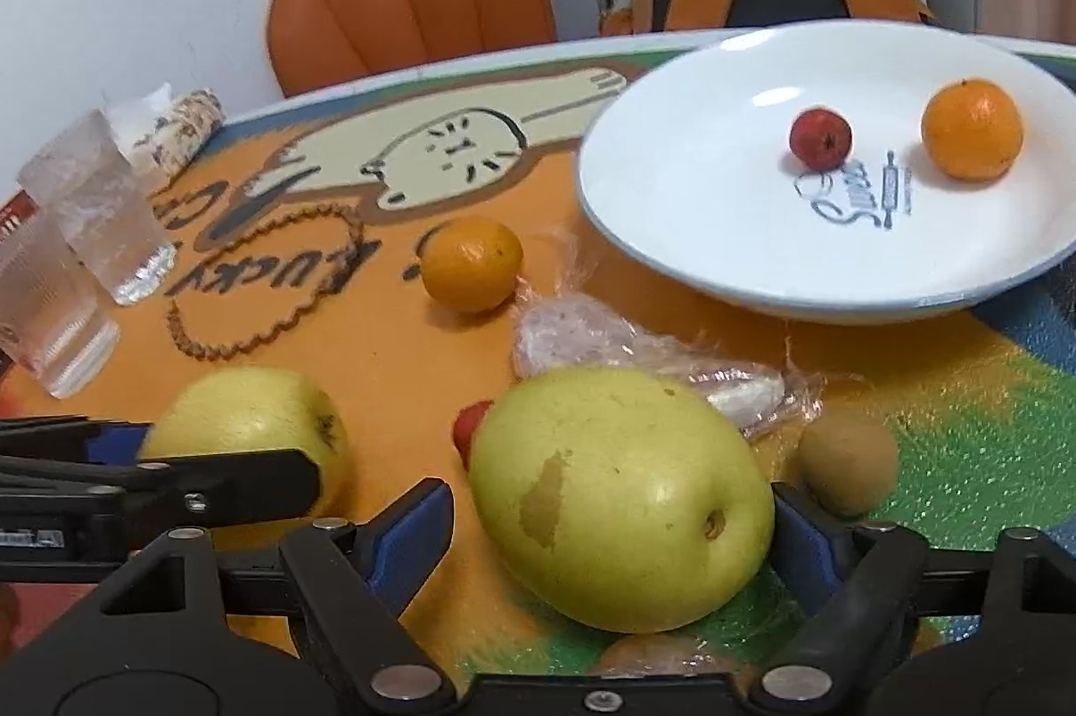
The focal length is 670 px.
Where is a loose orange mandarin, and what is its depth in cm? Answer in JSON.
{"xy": [470, 265], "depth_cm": 24.8}
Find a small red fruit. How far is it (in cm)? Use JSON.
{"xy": [819, 134], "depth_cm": 25.4}
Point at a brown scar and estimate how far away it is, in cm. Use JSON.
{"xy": [544, 502], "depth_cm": 11.5}
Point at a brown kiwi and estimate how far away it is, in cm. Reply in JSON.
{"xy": [847, 463], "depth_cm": 15.7}
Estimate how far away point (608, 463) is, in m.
0.114
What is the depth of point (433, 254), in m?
0.255
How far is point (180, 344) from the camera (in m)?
0.323
